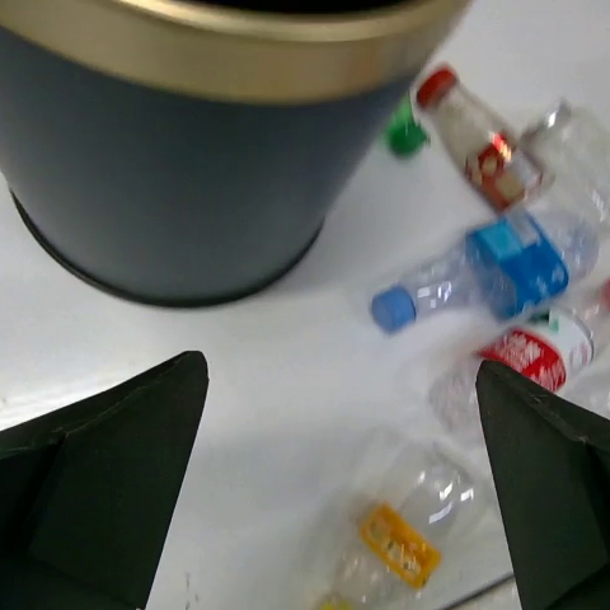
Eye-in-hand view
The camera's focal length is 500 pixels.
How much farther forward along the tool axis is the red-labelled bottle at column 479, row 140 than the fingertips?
31.3 centimeters.
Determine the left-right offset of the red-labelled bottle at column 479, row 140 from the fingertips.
Right 10.9 centimeters.
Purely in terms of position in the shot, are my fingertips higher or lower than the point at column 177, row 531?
Higher.
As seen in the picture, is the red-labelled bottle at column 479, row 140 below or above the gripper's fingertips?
Above.
